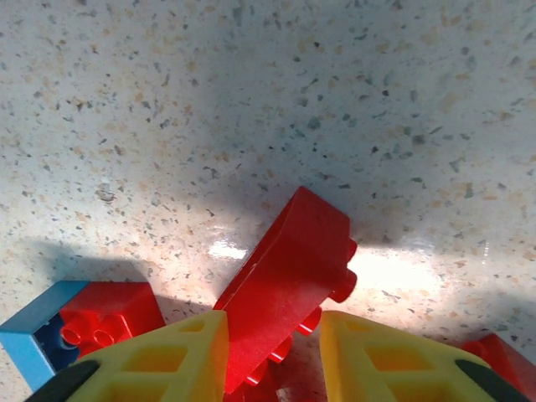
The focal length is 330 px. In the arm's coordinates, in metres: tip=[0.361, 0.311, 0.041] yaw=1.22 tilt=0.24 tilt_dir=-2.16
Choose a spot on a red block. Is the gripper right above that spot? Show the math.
Red block: pixel (109, 313)
Where the gripper would land: (274, 326)
Offset right in the picture ≈ -0.068 m
Offset up in the picture ≈ -0.018 m (measured in the arm's xy plane; from this camera angle, the point appears above the landing spot)
Picture right, in the arm's axes = (cos(yaw), sin(yaw)) = (cos(1.22), sin(1.22)) = (0.344, 0.939)
Picture up, in the arm's axes = (-sin(yaw), cos(yaw)) = (-0.939, 0.344)
Move = offset right × picture right + offset up × picture up = -0.068 × (0.344, 0.939) + (-0.018) × (-0.939, 0.344) = (-0.006, -0.070) m
Target = tip + move = (0.361, 0.311) + (-0.006, -0.070) = (0.355, 0.241) m
Length of the move = √((-0.006)² + (-0.070)²) = 0.070 m
Lined up (within 0.02 m)? 0.070 ≥ 0.02, so no
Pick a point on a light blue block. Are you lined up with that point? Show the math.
Light blue block: pixel (30, 338)
Where the gripper would land: (274, 326)
Offset right in the picture ≈ -0.094 m
Offset up in the picture ≈ -0.025 m
Picture right, in the arm's axes = (cos(yaw), sin(yaw)) = (cos(1.22), sin(1.22)) = (0.344, 0.939)
Picture up, in the arm's axes = (-sin(yaw), cos(yaw)) = (-0.939, 0.344)
Move = offset right × picture right + offset up × picture up = -0.094 × (0.344, 0.939) + (-0.025) × (-0.939, 0.344) = (-0.009, -0.097) m
Target = tip + move = (0.361, 0.311) + (-0.009, -0.097) = (0.352, 0.214) m
Length of the move = √((-0.009)² + (-0.097)²) = 0.097 m
Lined up (within 0.02 m)? 0.097 ≥ 0.02, so no
